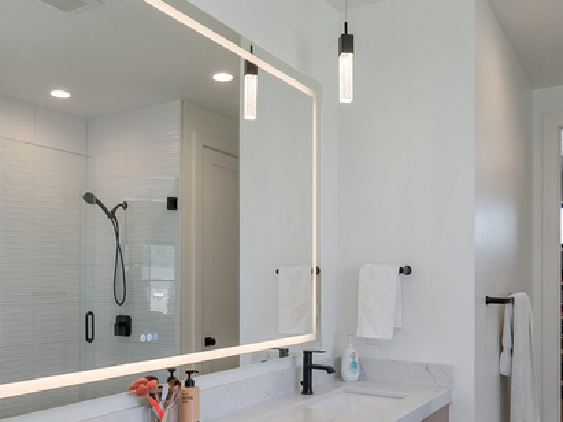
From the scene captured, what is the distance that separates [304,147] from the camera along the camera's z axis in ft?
7.98

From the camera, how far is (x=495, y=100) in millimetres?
2698

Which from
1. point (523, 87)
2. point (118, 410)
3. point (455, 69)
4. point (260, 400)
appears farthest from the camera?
point (523, 87)

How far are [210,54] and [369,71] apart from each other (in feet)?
3.15

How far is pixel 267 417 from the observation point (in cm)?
180

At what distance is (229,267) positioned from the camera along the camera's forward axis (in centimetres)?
195

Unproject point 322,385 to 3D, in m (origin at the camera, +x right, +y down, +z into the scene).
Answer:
(0.17, 0.74, 2.29)

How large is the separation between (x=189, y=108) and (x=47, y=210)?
1.94 feet

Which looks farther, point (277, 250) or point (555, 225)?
point (555, 225)

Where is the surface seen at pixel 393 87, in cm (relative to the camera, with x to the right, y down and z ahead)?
(50, -52, 255)

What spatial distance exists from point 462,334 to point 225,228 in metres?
1.09

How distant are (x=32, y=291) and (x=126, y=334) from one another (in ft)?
0.97

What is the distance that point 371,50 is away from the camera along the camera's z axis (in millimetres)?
2645

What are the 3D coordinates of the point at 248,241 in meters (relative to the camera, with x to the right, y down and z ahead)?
(-0.11, 0.12, 2.04)

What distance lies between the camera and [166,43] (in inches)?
69.1

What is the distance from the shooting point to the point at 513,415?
2.51m

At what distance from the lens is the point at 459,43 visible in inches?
95.2

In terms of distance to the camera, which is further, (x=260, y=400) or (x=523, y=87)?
(x=523, y=87)

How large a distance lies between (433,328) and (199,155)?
123 cm

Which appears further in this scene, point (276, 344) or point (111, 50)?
point (276, 344)

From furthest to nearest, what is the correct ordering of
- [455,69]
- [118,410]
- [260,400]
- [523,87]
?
[523,87] > [455,69] > [260,400] > [118,410]

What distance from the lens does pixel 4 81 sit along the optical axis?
134 centimetres

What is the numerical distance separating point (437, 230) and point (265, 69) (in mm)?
949
